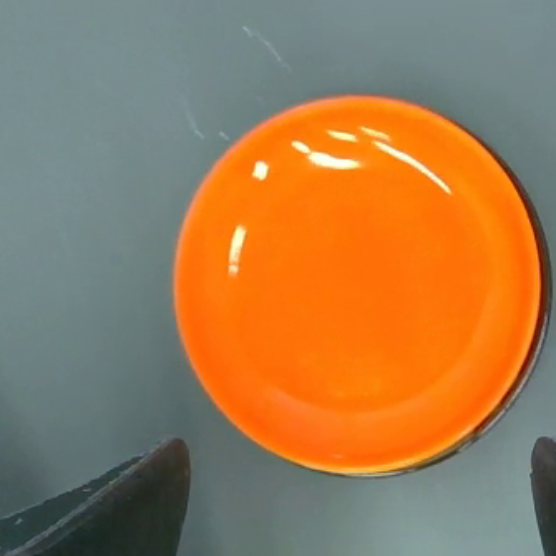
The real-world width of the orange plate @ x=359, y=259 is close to 15.3 cm.
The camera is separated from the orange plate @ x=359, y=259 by 28.3 cm.
